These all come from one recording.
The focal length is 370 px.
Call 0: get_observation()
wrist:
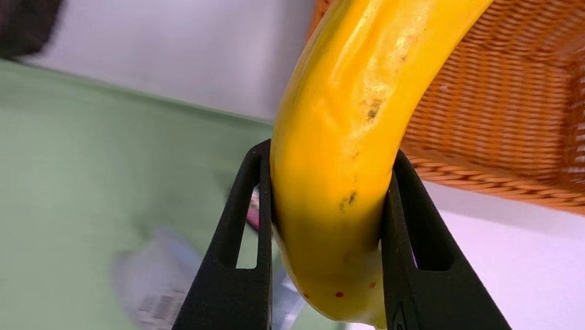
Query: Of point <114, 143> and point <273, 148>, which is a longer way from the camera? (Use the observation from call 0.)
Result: Point <114, 143>
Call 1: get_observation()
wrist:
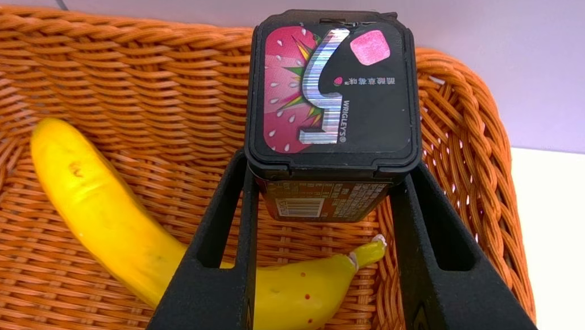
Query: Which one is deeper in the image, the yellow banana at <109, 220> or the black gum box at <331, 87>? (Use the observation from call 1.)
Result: The yellow banana
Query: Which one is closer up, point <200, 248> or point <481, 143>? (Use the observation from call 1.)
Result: Point <200, 248>
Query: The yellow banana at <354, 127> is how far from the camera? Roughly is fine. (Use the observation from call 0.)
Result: About 8 centimetres
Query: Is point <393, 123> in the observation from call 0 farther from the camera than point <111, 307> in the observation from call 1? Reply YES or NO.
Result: NO
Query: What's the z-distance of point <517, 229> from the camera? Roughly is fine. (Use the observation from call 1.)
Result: About 14 centimetres
